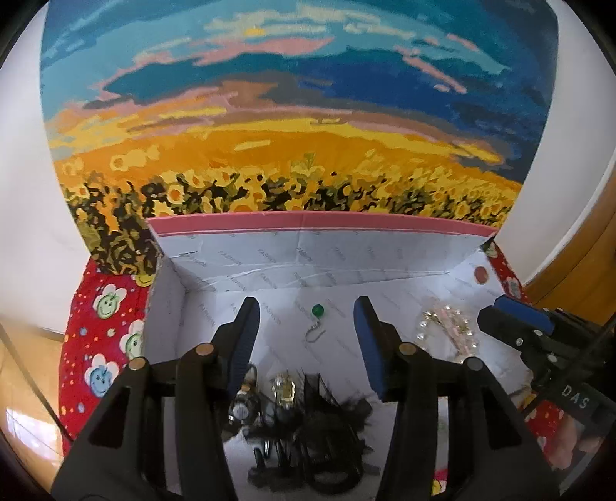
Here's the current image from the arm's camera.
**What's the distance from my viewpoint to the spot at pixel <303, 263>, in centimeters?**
17.9

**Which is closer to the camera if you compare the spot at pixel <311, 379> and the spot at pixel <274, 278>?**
spot at pixel <311, 379>

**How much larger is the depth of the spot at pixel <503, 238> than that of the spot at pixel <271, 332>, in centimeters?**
17.6

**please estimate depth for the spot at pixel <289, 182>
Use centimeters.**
15.7

